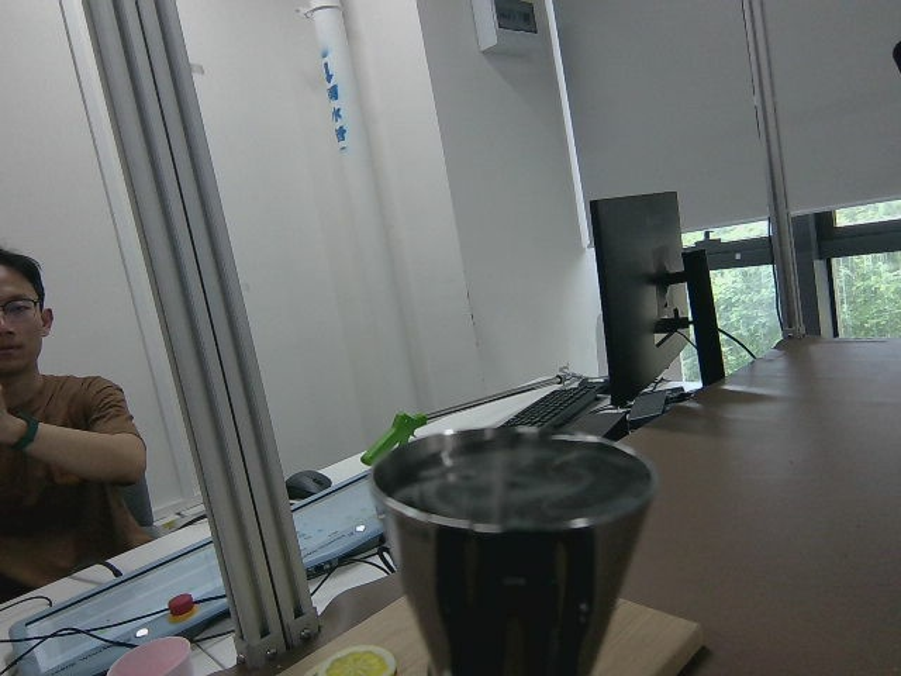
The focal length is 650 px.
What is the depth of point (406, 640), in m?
0.520
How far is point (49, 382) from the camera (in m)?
1.365
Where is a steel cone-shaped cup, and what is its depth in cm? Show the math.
Pixel: (517, 592)
Edge pixels: (392, 552), (629, 552)
Span in the image = 629 − 392 = 237 px
Real span ≈ 3.8 cm
Distance = focal length × real span ÷ span in the image = 650 × 3.8 ÷ 237 = 10.4 cm
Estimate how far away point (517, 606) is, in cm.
9.9
